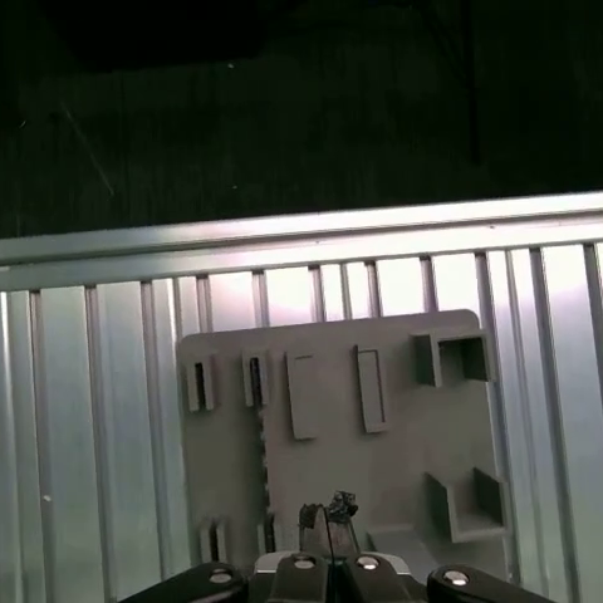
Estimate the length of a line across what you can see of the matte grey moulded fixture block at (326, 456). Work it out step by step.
Real span ≈ 20.9 cm
Edges: (187, 469), (492, 441)
Apparent span = √((492 − 187)² + (469 − 441)²) = 306 px
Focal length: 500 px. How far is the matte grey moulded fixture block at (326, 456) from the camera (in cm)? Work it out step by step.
Distance = focal length × real span / apparent span = 500 × 20.9 / 306 = 34.2 cm
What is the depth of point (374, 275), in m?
0.355
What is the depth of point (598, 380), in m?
0.349
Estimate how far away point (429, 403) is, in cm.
34.0
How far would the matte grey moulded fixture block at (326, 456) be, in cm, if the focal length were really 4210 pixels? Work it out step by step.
Distance = focal length × real span / apparent span = 4210 × 20.9 / 306 = 287.5 cm
